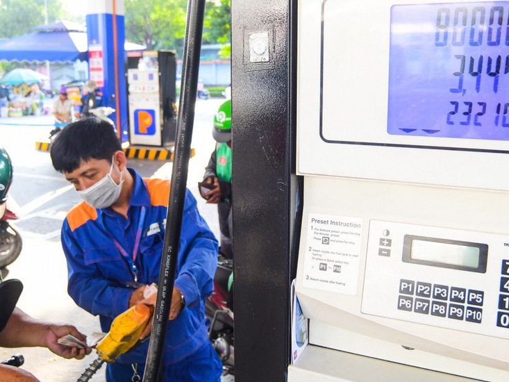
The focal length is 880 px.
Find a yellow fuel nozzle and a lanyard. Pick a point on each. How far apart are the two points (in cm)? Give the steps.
Yellow fuel nozzle: at (123, 333), depth ≈ 255.8 cm
Lanyard: at (135, 247), depth ≈ 309.6 cm
Offset in the image plane ≈ 23.2 cm
Depth offset = 309.6 - 255.8 = 53.8 cm
Distance = √(offset in the image plane² + depth offset²) = √(23.2² + 53.8²) = 58.6 cm
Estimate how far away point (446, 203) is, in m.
1.825
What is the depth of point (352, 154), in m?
1.842
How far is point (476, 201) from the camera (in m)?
1.806
